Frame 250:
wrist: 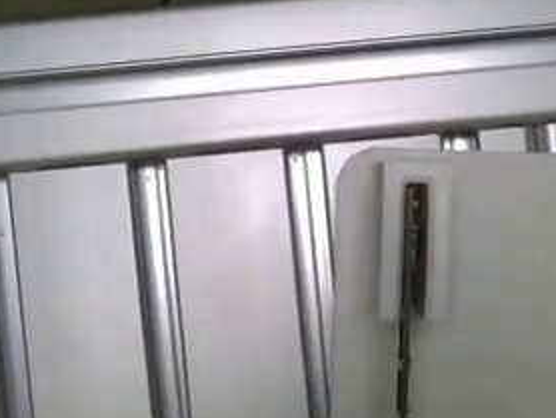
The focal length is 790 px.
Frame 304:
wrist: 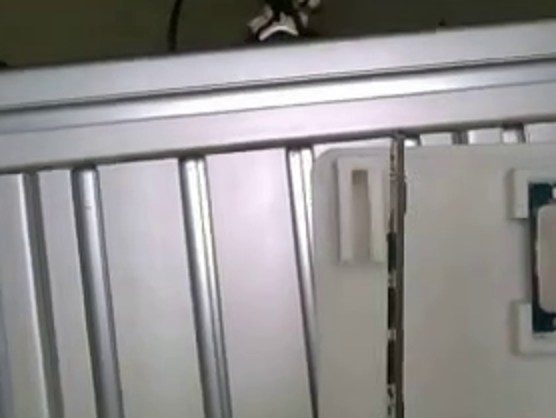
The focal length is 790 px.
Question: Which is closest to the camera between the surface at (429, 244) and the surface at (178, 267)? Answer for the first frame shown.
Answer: Out of the surface at (429, 244) and the surface at (178, 267), closest to the camera is the surface at (429, 244).

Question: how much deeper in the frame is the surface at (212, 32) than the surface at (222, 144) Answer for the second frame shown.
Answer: The camera's distance to the surface at (212, 32) is greater than its distance to the surface at (222, 144) by 34.3 in.

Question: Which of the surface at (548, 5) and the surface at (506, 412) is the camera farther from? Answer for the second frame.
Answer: In terms of distance to the camera, between the surface at (548, 5) and the surface at (506, 412) the larger belongs to the surface at (548, 5).

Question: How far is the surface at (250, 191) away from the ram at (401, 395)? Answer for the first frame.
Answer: The direct distance between the surface at (250, 191) and the ram at (401, 395) works out to 2.5 in.

